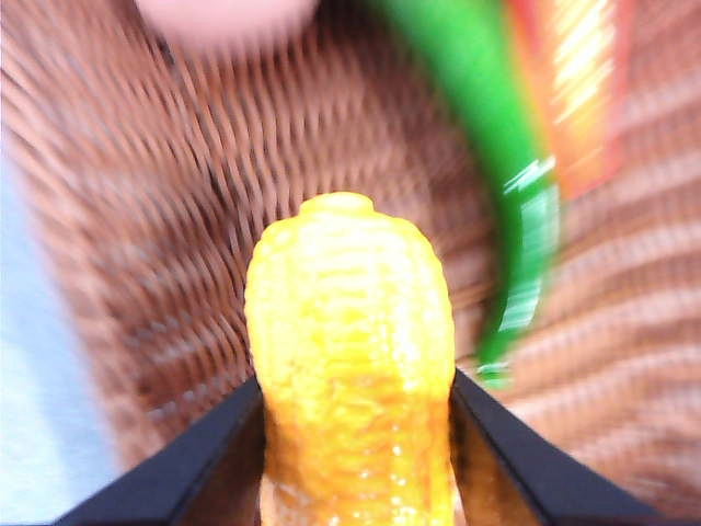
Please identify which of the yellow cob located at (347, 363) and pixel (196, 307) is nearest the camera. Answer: yellow cob located at (347, 363)
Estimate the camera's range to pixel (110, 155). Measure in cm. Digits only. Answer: 17.1
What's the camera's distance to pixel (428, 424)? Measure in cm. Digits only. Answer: 9.5
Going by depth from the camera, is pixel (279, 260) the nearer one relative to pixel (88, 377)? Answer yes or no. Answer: Yes.
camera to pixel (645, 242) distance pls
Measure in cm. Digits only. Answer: 16.4
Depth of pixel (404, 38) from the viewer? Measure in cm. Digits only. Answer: 15.7
